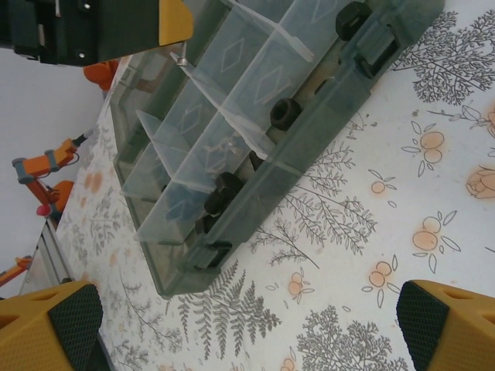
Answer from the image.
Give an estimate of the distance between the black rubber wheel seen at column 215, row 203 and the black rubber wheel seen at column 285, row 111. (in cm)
Approx. 10cm
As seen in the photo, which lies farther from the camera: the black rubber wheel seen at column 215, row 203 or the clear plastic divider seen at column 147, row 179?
The clear plastic divider
